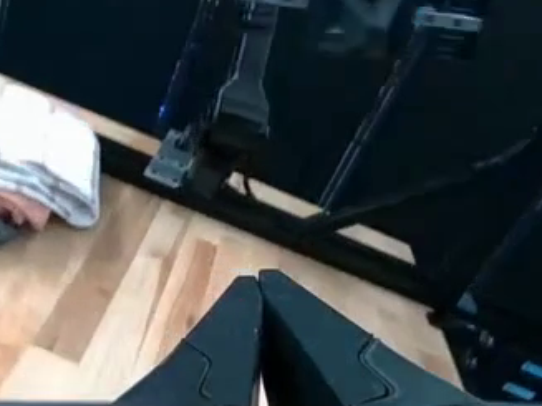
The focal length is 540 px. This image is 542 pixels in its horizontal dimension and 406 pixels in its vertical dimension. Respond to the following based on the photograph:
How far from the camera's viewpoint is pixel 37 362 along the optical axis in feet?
1.376

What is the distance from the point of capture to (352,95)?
125.0cm

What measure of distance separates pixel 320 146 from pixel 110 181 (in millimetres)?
677

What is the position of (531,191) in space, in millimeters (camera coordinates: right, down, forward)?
(318, -14, 695)

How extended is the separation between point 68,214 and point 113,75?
2.879 feet

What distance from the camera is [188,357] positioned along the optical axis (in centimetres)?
6.8

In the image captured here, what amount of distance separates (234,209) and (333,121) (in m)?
0.581

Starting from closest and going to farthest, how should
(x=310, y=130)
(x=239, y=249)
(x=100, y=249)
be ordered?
(x=100, y=249), (x=239, y=249), (x=310, y=130)

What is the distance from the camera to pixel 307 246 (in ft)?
2.525

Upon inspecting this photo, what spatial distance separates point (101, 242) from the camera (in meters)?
0.593

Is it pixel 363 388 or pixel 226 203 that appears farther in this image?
pixel 226 203

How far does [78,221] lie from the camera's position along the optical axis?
58.5 cm

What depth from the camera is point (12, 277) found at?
0.487 metres

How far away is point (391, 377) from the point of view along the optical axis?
6.6 centimetres

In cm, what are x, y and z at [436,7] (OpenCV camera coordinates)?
(11.9, -14.2, 40.4)

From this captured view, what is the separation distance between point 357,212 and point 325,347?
2.319 feet

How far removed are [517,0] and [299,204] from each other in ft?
2.121

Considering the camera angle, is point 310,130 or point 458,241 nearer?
point 458,241

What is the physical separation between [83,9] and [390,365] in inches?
56.61

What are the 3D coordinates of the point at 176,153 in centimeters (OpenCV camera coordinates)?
(-14.8, -7.7, 82.5)

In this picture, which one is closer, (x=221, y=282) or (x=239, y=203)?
(x=221, y=282)

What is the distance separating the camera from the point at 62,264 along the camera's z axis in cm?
53.3

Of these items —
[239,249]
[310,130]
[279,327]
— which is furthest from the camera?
[310,130]
